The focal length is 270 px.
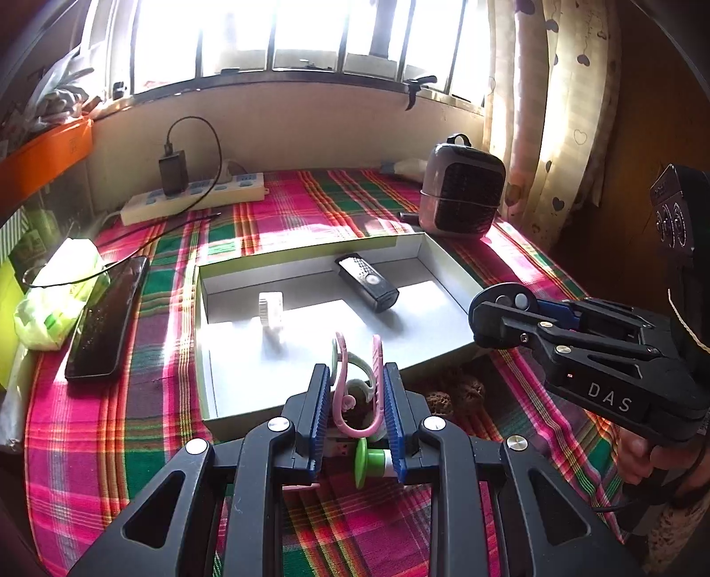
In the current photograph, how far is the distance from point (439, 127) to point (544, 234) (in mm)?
571

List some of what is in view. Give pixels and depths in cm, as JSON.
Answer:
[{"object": "pink clip", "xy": [379, 385], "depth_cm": 10.9}]

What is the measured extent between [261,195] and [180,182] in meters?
0.142

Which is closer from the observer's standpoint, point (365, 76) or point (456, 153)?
point (456, 153)

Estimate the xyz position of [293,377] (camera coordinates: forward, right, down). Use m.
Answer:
(0.190, -0.044, 0.055)

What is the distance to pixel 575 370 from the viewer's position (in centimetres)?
7.8

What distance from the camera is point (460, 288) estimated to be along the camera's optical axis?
26.4 centimetres

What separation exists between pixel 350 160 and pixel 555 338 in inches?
22.29

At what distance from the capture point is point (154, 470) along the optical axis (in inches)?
4.67

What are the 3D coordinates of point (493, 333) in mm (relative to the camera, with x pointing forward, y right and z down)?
(142, 80, 18)

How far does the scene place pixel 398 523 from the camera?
12.4 cm

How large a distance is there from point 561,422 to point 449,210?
285mm

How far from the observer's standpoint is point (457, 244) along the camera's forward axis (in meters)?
0.362

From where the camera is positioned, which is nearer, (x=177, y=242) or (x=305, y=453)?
(x=305, y=453)

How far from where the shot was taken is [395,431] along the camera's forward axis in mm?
75

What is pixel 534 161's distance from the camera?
415 millimetres

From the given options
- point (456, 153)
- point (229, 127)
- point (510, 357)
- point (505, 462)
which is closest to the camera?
point (505, 462)

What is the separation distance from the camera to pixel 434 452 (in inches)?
2.66
